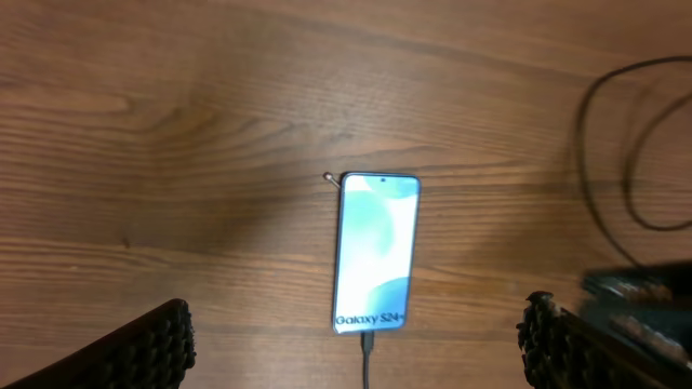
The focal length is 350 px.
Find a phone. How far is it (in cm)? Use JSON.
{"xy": [381, 195], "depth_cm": 32.6}
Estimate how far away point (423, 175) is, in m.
0.34
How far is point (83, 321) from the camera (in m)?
0.30
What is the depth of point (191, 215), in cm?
30.5
